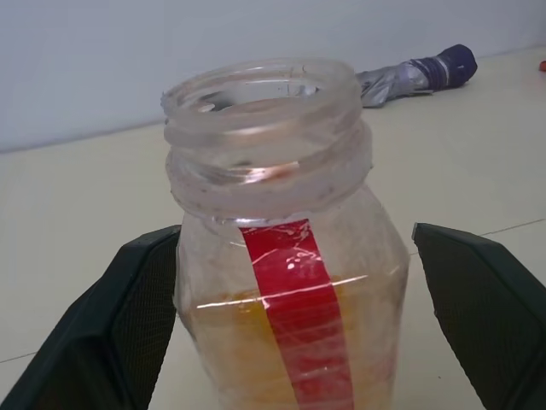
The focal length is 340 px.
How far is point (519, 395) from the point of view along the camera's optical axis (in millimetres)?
61

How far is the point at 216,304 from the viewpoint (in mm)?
66

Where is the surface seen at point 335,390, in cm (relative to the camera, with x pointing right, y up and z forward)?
(1.7, -4.9, 8.8)

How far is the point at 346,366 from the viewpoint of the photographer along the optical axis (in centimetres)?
8.4

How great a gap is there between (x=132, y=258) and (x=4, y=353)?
19.8cm

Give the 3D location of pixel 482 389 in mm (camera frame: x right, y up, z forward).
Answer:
(44, -39, 70)

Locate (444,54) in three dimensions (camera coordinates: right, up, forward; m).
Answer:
(0.231, 0.206, 0.450)

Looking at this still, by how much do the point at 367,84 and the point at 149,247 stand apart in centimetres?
41.9

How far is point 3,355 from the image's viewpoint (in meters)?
0.197

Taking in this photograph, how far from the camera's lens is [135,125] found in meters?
0.485

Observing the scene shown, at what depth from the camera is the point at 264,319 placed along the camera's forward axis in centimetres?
6.7

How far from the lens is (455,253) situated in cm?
8.0

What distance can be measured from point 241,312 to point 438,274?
54 mm

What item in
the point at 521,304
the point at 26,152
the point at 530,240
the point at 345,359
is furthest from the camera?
the point at 26,152

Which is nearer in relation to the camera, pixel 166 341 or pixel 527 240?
pixel 166 341

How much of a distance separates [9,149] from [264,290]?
53.2 cm

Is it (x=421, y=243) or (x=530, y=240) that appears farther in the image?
(x=530, y=240)

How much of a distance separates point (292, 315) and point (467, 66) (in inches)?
19.58

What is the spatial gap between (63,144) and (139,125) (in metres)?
0.109

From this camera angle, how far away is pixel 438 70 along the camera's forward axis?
1.443 feet

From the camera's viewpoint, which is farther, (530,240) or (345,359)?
(530,240)

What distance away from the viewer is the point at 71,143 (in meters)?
0.476

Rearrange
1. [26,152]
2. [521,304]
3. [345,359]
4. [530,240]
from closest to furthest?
[521,304]
[345,359]
[530,240]
[26,152]
